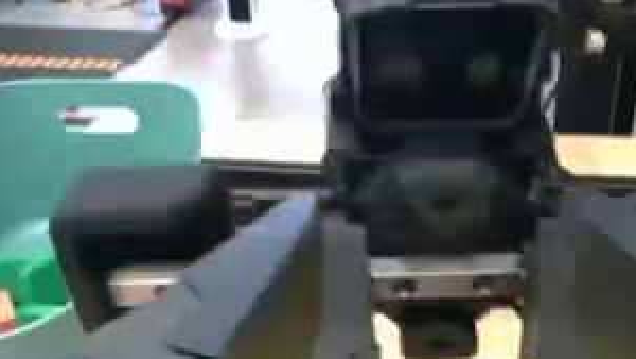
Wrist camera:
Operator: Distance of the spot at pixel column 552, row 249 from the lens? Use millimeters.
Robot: It's about 152 millimeters away.
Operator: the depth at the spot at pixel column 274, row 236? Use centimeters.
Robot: It's about 9 centimeters away.
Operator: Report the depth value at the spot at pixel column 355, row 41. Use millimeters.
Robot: About 149 millimeters from the camera.
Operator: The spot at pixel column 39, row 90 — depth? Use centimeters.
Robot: Approximately 53 centimeters.
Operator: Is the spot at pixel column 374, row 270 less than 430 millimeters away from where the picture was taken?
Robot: Yep
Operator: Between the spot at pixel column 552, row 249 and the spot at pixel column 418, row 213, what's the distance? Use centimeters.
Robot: They're about 3 centimeters apart.
